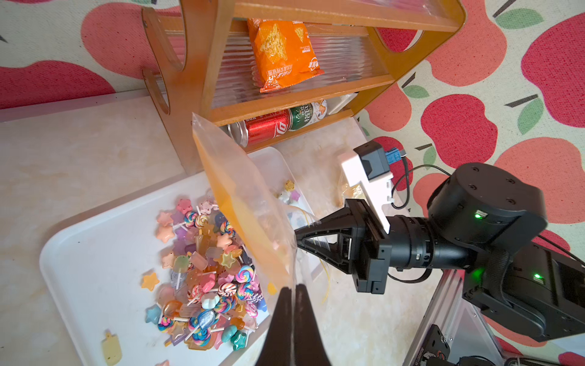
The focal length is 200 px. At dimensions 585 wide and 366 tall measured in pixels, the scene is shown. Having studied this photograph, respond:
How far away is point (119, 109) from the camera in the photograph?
340 mm

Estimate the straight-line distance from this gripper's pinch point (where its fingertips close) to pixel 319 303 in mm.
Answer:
353

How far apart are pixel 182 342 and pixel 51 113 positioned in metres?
0.361

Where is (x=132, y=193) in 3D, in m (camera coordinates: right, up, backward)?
(-0.240, -0.020, -0.314)

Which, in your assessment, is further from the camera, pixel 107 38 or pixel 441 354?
pixel 441 354

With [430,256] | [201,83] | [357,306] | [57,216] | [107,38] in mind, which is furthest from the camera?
[357,306]

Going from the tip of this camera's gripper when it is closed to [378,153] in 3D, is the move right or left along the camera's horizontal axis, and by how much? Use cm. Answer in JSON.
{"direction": "right", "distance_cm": 9.9}

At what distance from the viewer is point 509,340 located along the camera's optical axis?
1.998ft

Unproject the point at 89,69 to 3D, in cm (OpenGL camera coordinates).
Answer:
(-30.4, 15.7, -31.2)

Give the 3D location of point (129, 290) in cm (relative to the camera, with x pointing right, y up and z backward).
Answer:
(-21.5, -14.1, -27.6)

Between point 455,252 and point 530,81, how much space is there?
43.8 centimetres

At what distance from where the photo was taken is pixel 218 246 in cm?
31.2

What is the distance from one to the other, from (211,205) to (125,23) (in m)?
0.273

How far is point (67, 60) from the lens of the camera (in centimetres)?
28.5

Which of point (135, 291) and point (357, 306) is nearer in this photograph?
point (135, 291)

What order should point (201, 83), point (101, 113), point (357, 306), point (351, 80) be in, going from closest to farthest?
point (201, 83), point (101, 113), point (351, 80), point (357, 306)

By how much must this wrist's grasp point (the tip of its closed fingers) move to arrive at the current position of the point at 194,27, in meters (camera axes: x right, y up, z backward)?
(-0.067, 0.152, -0.051)

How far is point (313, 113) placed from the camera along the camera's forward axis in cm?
45.0

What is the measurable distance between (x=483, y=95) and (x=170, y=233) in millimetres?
694

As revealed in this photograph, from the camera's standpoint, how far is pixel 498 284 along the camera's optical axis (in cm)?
18.9

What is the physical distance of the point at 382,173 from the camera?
229mm

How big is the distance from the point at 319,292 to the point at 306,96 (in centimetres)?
34.4

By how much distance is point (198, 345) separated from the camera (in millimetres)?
276

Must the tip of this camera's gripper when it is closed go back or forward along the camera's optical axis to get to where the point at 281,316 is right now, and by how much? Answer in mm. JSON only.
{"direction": "back", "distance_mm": 21}

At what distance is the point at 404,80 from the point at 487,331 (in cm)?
75.5

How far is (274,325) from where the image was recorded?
2.78 inches

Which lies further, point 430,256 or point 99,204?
point 99,204
